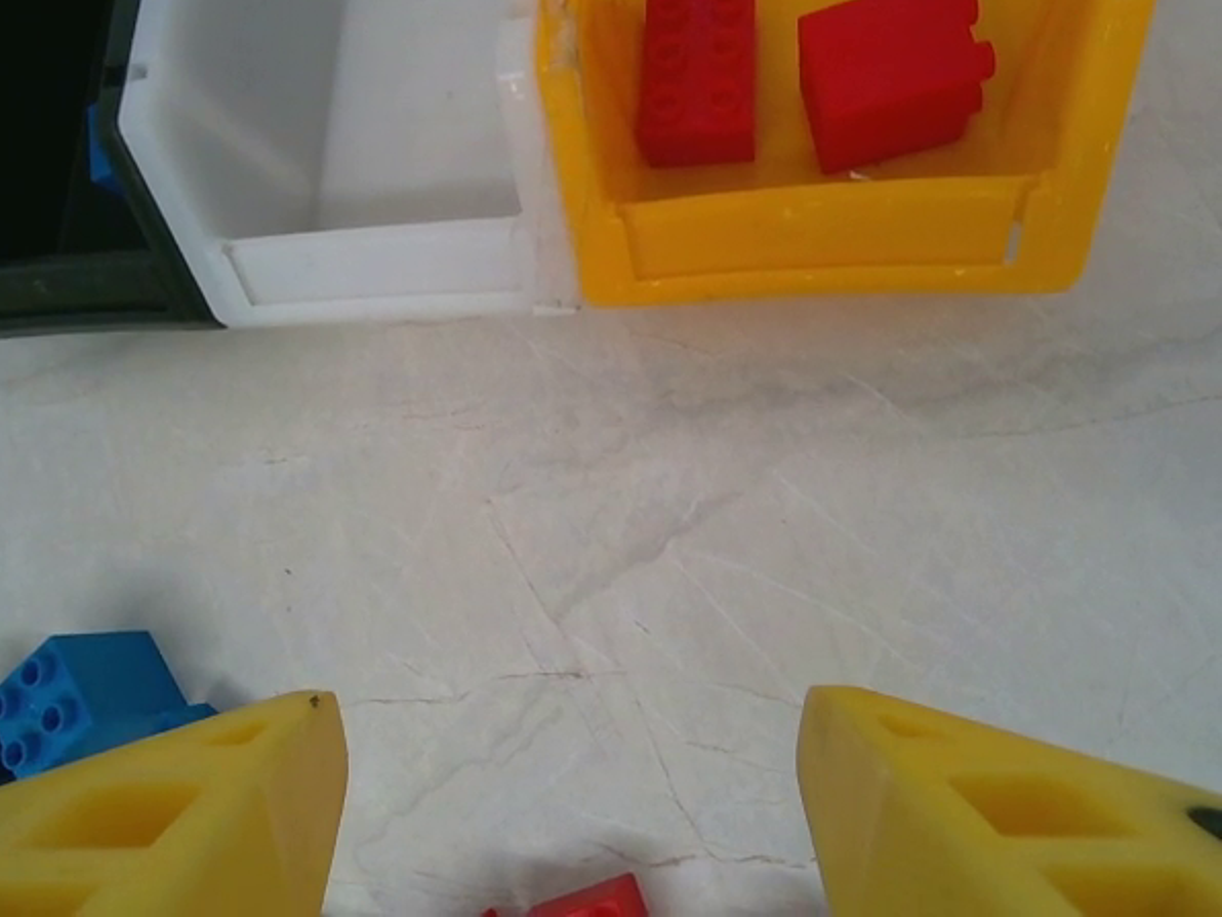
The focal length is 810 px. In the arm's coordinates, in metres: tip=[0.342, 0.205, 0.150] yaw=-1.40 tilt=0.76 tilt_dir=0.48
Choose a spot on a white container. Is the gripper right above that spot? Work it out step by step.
White container: at (372, 271)
Where the gripper would land: (709, 676)
Gap right in the picture ≈ -0.084 m
Gap up in the picture ≈ 0.112 m
Picture right, in the arm's axes = (cos(yaw), sin(yaw)) = (cos(-1.40), sin(-1.40)) = (0.170, -0.985)
Picture up, in the arm's axes = (-sin(yaw), cos(yaw)) = (0.985, 0.170)
Move = gap right · picture right + gap up · picture up = -0.084 · (0.170, -0.985) + 0.112 · (0.985, 0.170) = (0.096, 0.102) m
Goal = tip + move = (0.342, 0.205) + (0.096, 0.102) = (0.438, 0.307) m
Length of the move = √(0.096² + 0.102²) = 0.140 m
Lined up (within 0.02 m)? 0.140 ≥ 0.02, so no
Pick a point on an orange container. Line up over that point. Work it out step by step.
Orange container: at (812, 249)
Where the gripper would land: (709, 676)
Gap right in the picture ≈ 0.036 m
Gap up in the picture ≈ 0.100 m
Picture right, in the arm's axes = (cos(yaw), sin(yaw)) = (cos(-1.40), sin(-1.40)) = (0.170, -0.985)
Picture up, in the arm's axes = (-sin(yaw), cos(yaw)) = (0.985, 0.170)
Move = gap right · picture right + gap up · picture up = 0.036 · (0.170, -0.985) + 0.100 · (0.985, 0.170) = (0.105, -0.018) m
Goal = tip + move = (0.342, 0.205) + (0.105, -0.018) = (0.447, 0.187) m
Length of the move = √(0.105² + (-0.018)²) = 0.107 m
Lined up to begin with (within 0.02 m)? 0.107 ≥ 0.02, so no
